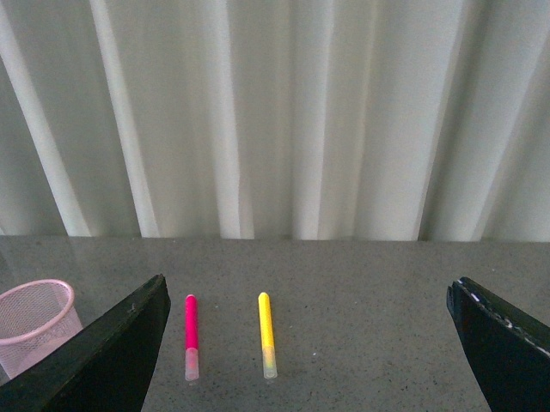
TCP centering move for the yellow marker - left by 1.7 centimeters / down by 29.0 centimeters
depth of the yellow marker - 42.6 centimeters
gripper translation to the pink pen - left by 12.2 centimeters / down by 28.9 centimeters / forward by 25.2 centimeters
